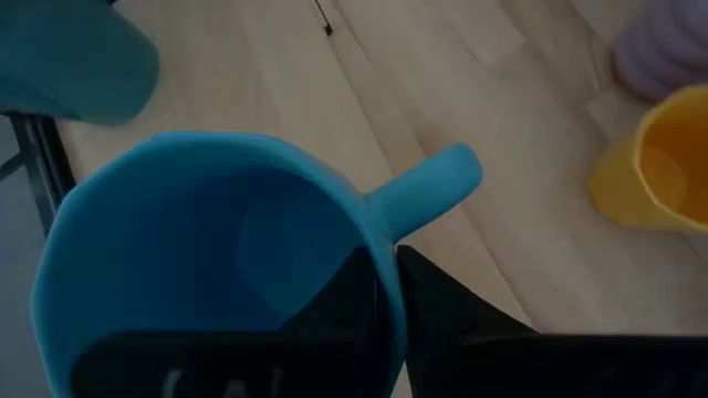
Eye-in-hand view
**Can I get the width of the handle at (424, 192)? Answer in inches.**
about 0.6 in

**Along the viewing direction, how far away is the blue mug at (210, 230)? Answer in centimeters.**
about 13.5 cm

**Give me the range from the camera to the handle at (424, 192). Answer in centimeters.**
about 9.1 cm

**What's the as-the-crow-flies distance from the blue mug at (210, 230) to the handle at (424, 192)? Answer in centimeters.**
about 8.5 cm

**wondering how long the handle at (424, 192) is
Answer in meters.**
about 0.029 m

